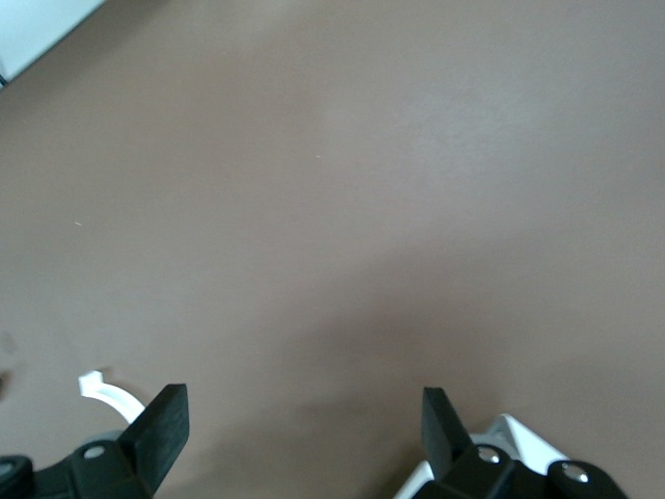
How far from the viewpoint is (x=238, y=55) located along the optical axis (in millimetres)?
437

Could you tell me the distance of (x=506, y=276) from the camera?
1.330 feet

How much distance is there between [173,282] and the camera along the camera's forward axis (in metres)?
0.49

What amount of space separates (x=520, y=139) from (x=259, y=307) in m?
0.33

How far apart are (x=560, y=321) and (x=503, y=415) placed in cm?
11.4

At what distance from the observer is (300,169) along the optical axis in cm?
43.9

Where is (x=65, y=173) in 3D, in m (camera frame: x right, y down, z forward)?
(-0.342, -0.099, 0.507)

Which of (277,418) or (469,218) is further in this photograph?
(277,418)

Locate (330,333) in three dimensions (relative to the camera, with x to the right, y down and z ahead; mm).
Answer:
(-5, 93, 456)

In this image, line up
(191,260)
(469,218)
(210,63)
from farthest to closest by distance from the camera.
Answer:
(191,260)
(210,63)
(469,218)

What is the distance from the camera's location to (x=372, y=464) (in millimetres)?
465

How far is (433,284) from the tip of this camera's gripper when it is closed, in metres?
0.28

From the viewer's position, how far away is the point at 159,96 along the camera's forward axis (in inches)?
18.27

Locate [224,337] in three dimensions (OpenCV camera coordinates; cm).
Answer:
(-13.4, 10.5, 48.8)

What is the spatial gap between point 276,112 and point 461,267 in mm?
257

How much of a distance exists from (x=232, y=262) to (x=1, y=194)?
0.34 metres

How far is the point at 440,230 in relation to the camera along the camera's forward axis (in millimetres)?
414

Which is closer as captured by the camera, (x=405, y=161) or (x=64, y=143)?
(x=405, y=161)

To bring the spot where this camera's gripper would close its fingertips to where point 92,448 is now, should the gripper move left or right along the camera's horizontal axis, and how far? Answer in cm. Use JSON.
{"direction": "left", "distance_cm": 5.5}

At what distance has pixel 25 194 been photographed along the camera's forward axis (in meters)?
0.53

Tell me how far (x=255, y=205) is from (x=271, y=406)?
243 millimetres

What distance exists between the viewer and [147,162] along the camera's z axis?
1.572 ft

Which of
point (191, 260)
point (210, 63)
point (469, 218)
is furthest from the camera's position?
point (191, 260)

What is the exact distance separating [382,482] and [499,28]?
1.638 ft

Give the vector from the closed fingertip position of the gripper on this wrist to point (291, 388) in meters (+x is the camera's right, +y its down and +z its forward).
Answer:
(-0.041, 0.103, 0.313)

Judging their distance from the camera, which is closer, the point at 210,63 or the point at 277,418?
the point at 210,63

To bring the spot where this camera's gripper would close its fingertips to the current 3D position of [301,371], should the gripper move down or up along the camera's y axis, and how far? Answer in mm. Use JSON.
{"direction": "down", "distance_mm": 81}
